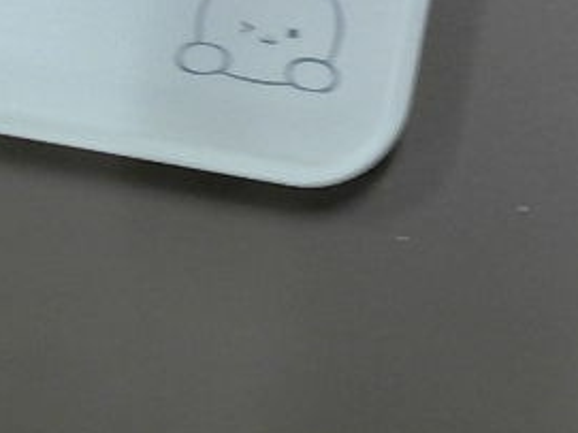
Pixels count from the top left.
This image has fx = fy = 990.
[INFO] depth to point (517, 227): 0.323 meters
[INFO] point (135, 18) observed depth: 0.371 meters
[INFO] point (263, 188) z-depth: 0.349 meters
